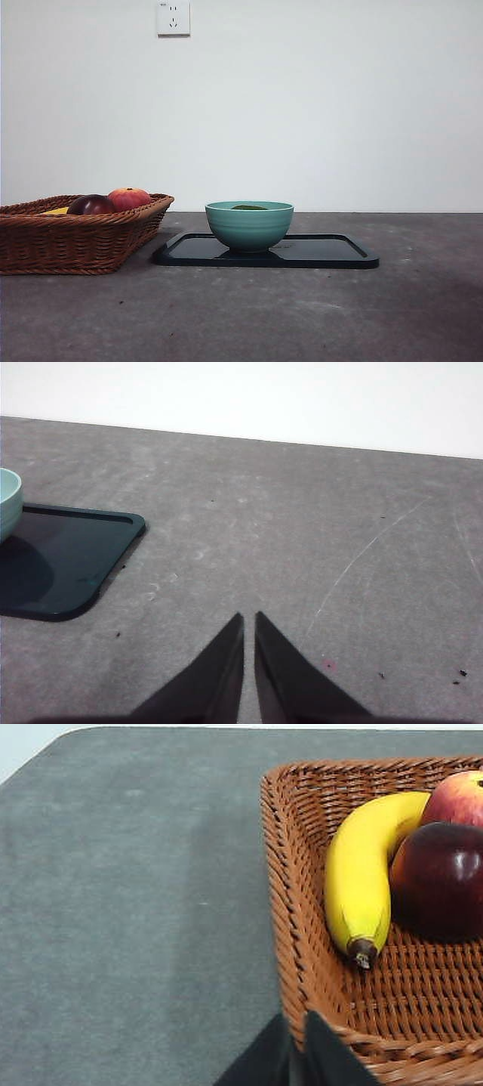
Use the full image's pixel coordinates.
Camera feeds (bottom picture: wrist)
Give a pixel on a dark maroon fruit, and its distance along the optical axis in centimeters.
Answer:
[448,876], 29.4 centimeters

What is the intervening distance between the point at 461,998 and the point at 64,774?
0.478 meters

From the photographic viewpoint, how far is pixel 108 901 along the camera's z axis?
0.398 m

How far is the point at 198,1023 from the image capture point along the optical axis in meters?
0.296

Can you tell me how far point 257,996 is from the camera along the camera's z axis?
30.9 centimetres

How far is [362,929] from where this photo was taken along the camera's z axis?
0.284 m

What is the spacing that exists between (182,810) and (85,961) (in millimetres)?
219

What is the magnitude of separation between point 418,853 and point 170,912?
0.558 ft

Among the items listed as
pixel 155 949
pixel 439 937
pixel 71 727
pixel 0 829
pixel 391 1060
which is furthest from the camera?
pixel 71 727

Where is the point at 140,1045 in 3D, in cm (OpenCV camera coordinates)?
(-5.0, 7.0, 28.7)

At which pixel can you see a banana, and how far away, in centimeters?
(362,876), 31.2 centimeters

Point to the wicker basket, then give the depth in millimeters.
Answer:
(473,1047), 192 millimeters

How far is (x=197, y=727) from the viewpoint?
2.433 ft

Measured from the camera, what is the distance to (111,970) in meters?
0.336

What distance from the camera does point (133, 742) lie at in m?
0.700

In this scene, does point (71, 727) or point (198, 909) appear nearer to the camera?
point (198, 909)

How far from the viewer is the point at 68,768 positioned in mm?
626

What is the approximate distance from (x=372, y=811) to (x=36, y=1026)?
0.244 metres

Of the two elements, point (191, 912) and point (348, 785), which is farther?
point (348, 785)

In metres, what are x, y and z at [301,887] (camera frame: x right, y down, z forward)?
(0.032, -0.009, 0.300)
